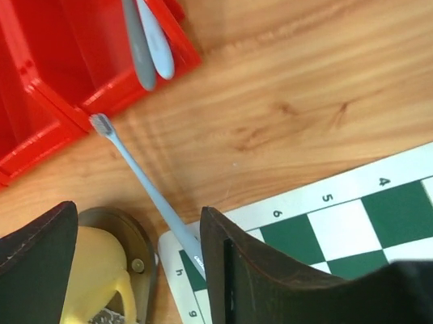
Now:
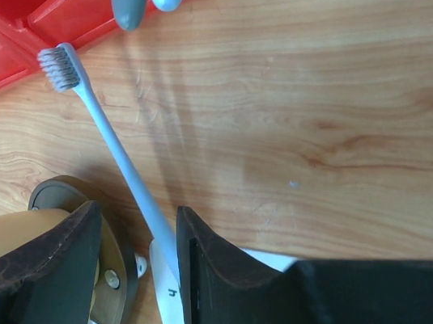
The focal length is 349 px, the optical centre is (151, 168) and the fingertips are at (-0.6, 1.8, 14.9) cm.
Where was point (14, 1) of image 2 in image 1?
[72, 96]
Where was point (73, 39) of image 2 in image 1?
[105, 112]
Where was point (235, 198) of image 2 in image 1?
[208, 185]
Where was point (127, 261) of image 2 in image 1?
[148, 248]
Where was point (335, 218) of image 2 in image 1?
[260, 174]
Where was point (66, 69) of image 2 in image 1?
[105, 124]
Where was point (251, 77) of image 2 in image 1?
[200, 118]
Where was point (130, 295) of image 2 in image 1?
[153, 278]
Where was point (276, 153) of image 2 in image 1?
[223, 151]
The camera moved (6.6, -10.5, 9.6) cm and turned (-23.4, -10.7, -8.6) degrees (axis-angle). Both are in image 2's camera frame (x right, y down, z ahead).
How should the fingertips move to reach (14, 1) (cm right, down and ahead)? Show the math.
Match in image 1: (72, 96)
Lens distortion: small
Corrected for the turn = (72, 96) rotated by (23.4, 10.7, 8.6) degrees = (156, -81)
Shift in x = 156 − 14 = 142 px
Pixels from centre = 156 − 151 = 5 px
Depth = (focal length × move right − pixels from centre × move ahead) / shift = (349 × 6.6 − 5 × 9.6) / 142 = (2303.4 − 48) / 142 = 2255.4 / 142 = 15.9 cm
Right of the camera = (x − centre x) × depth / focal length = (14 − 151) × 15.9 / 349 = -6.2 cm
Down from the camera = (y − centre y) × depth / focal length = (1 − 168) × 15.9 / 349 = -7.6 cm
From the fingertips = (right, down, depth) − fingertips = (-6.2, -7.6, 15.9) − (-0.6, 1.8, 14.9) = (-5.6, -9.4, 1.0) cm
Would closing now pinch that exact spot? no
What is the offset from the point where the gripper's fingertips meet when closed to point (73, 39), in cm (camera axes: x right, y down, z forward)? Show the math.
Match in image 1: (105, 112)
Lens distortion: small
Corrected for the turn = (105, 112) rotated by (23.4, 10.7, 8.6) degrees = (191, -56)
Shift in x = 191 − 73 = 118 px
Pixels from centre = 191 − 151 = 40 px
Depth = (focal length × move right − pixels from centre × move ahead) / shift = (349 × 6.6 − 40 × 9.6) / 118 = (2303.4 − 384) / 118 = 1919.4 / 118 = 16.3 cm
Right of the camera = (x − centre x) × depth / focal length = (73 − 151) × 16.3 / 349 = -3.6 cm
Down from the camera = (y − centre y) × depth / focal length = (39 − 168) × 16.3 / 349 = -6.0 cm
From the fingertips = (right, down, depth) − fingertips = (-3.6, -6.0, 16.3) − (-0.6, 1.8, 14.9) = (-3.0, -7.8, 1.4) cm
Would closing now pinch that exact spot? no
